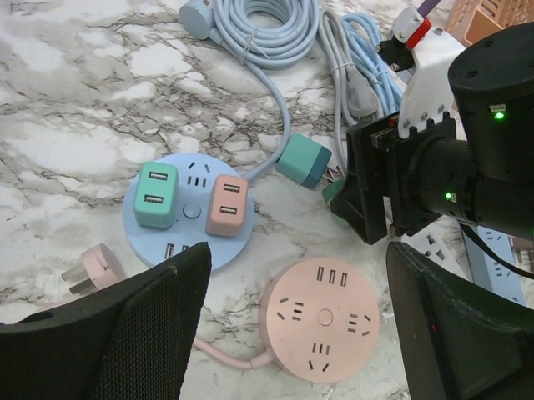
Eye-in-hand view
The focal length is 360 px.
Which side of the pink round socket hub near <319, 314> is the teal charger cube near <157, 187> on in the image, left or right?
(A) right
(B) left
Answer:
B
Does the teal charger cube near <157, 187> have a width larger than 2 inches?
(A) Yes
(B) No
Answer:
B
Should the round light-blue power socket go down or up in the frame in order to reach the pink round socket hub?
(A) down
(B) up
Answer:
A
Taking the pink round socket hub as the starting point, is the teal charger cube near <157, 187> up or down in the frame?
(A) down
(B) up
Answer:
B
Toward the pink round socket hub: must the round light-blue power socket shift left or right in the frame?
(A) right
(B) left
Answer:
A
